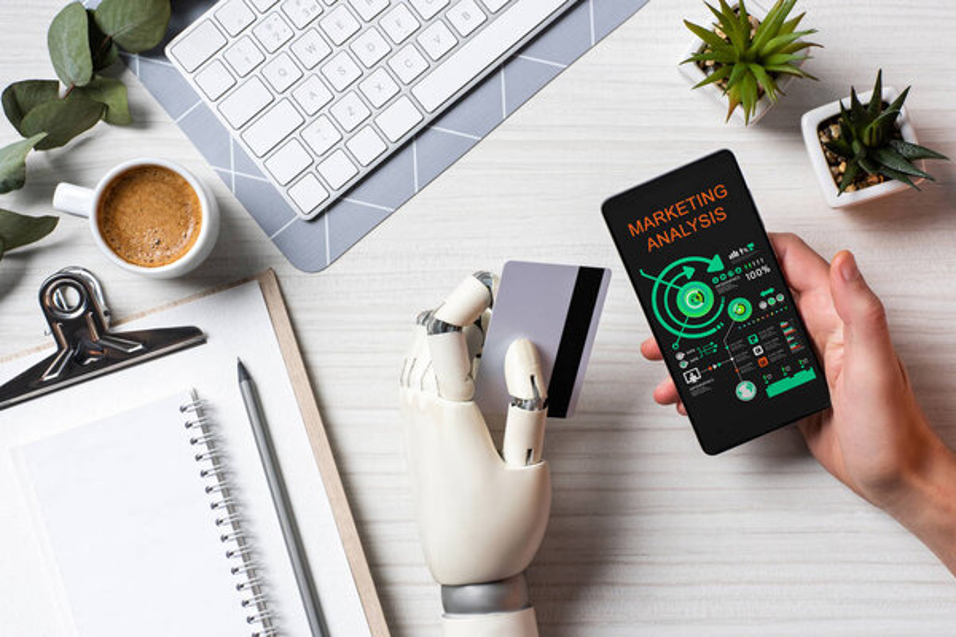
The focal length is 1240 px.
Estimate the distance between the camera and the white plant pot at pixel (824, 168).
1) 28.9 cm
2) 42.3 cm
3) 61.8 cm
3
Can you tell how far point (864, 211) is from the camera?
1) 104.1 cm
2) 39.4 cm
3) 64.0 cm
3
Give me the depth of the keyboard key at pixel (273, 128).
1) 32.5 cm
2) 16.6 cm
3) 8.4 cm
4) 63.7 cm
4
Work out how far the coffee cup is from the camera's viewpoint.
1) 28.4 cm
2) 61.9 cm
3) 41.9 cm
2
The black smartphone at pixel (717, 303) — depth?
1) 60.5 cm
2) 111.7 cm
1
